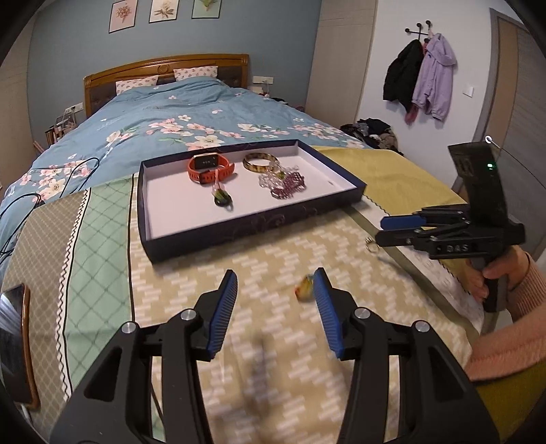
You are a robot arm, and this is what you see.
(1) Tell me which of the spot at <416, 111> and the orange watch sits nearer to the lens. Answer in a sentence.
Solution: The orange watch sits closer.
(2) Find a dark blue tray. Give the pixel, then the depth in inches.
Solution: <259, 224>, 9 in
